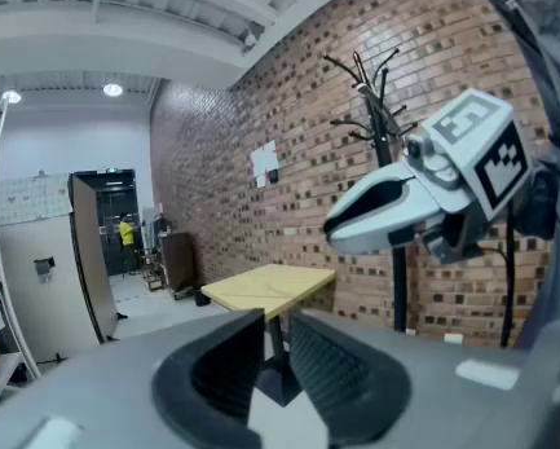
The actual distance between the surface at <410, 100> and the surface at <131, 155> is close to 647 centimetres.
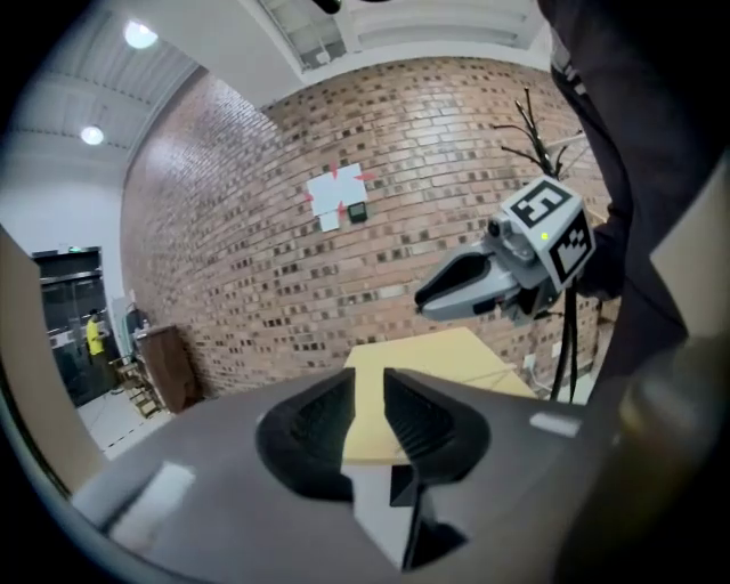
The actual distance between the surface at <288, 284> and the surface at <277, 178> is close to 61 centimetres.
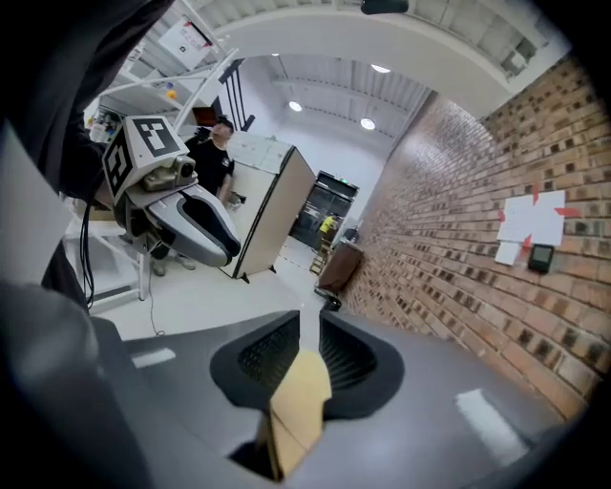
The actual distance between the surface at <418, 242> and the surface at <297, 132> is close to 626 centimetres.
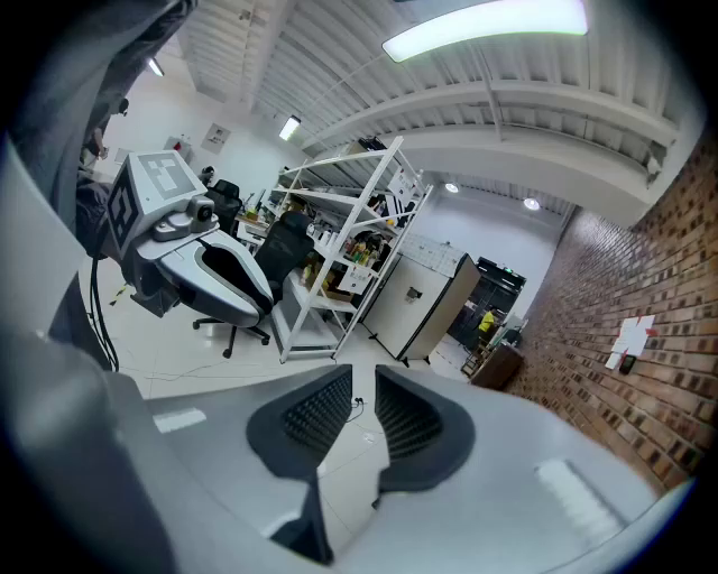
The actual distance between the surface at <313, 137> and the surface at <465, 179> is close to 538 centimetres.
